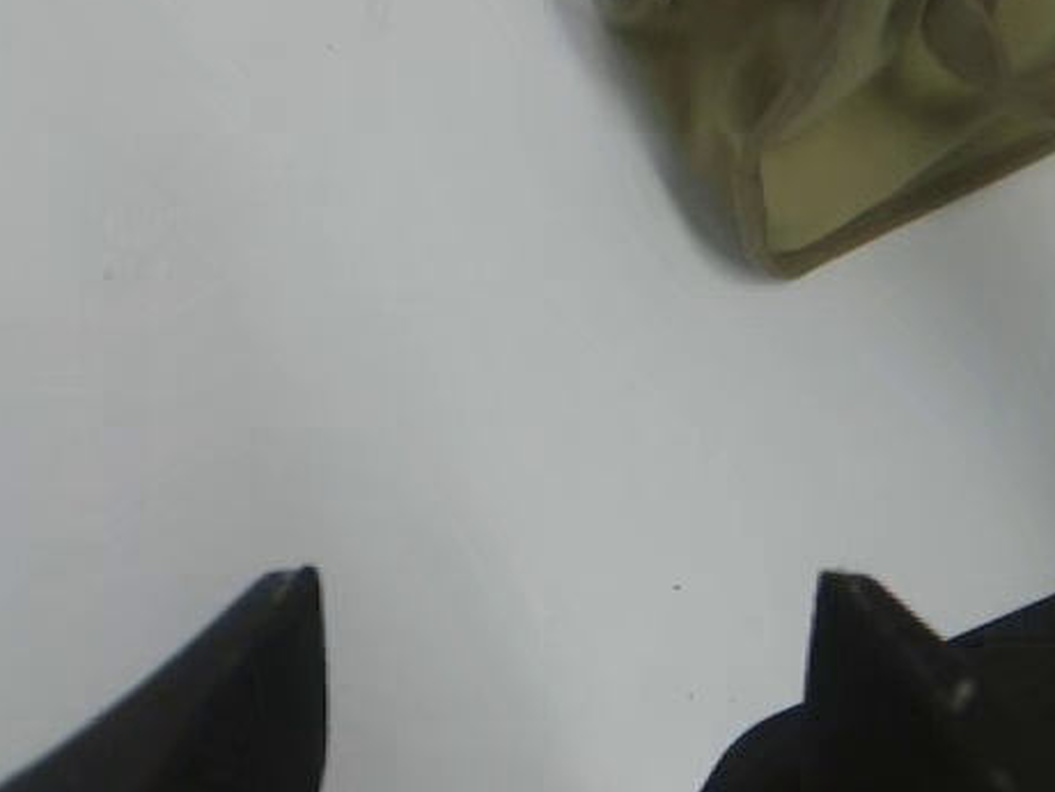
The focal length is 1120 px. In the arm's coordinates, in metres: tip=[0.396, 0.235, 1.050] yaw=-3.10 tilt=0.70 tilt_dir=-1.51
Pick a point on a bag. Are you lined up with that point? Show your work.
Bag: pixel (868, 24)
Going straight down, the gripper lands at: (562, 718)
Gap right in the picture ≈ 0.088 m
Gap up in the picture ≈ 0.192 m
Picture right, in the arm's axes = (cos(yaw), sin(yaw)) = (cos(-3.10), sin(-3.10)) = (-0.999, -0.042)
Picture up, in the arm's axes = (-sin(yaw), cos(yaw)) = (0.042, -0.999)
Move = gap right × picture right + gap up × picture up = 0.088 × (-0.999, -0.042) + 0.192 × (0.042, -0.999) = (-0.080, -0.196) m
Target = tip + move = (0.396, 0.235) + (-0.080, -0.196) = (0.316, 0.039) m
Distance to move = √((-0.080)² + (-0.196)²) = 0.212 m
Lined up (within 0.02 m)? 0.212 ≥ 0.02, so no
